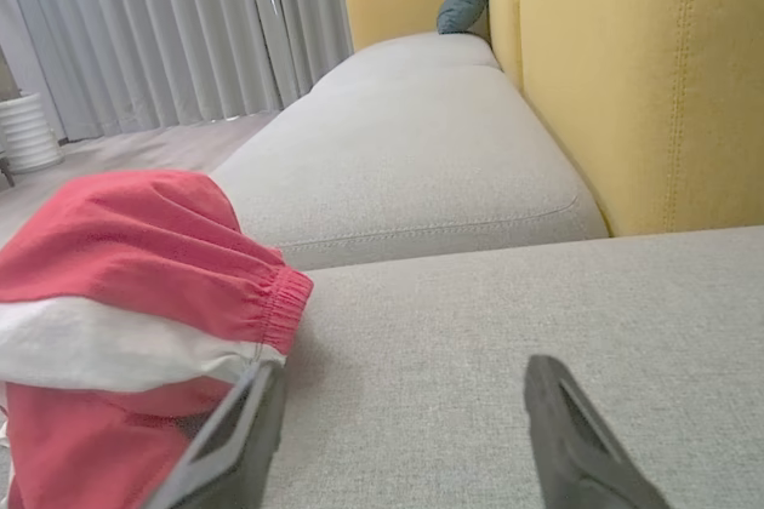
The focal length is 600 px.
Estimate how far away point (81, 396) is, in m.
0.225
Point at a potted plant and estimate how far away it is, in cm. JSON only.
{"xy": [32, 149], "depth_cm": 313.2}
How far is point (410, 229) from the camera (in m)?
0.623
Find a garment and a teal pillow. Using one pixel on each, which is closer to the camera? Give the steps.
Garment: pixel (134, 301), depth ~ 23.7 cm
Teal pillow: pixel (462, 6), depth ~ 217.1 cm
Compare the depths: 23.7 < 217.1
Closer to the camera: garment
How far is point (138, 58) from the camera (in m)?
3.622
